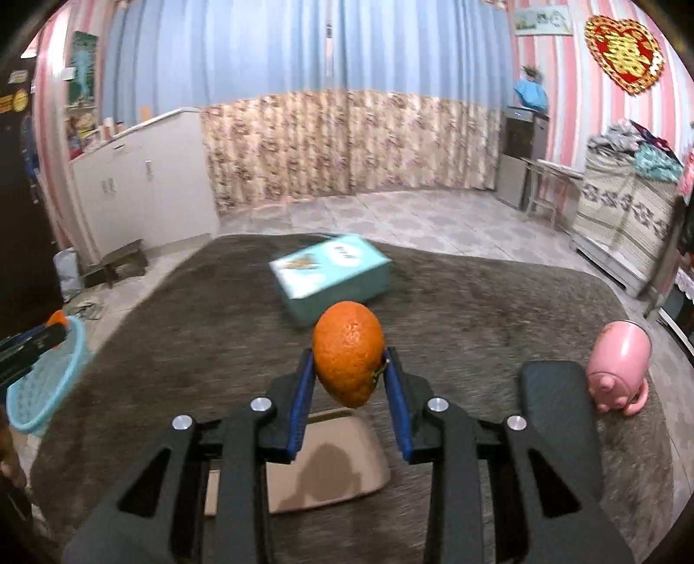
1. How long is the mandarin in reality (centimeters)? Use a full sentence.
In real life, the mandarin is about 4.9 cm long.
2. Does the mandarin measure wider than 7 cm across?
nope
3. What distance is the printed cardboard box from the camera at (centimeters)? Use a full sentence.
The distance from the camera to the printed cardboard box is 27.0 cm.
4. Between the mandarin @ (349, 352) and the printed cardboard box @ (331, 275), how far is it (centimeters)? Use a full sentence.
From the printed cardboard box to the mandarin it is 17.0 cm.
